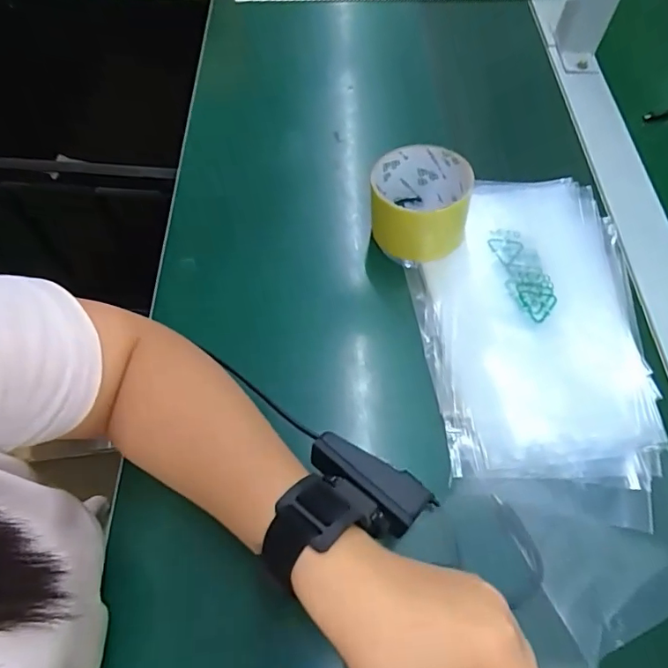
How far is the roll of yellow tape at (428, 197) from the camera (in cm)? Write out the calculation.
Opposite edges: (422, 144), (422, 263)
True size: about 10.0 cm
Apparent size = 263 - 144 = 119 px
Focal length: about 500 px
Distance from the camera = focal length * true size / apparent size = 500 * 10.0 / 119 = 42.0 cm
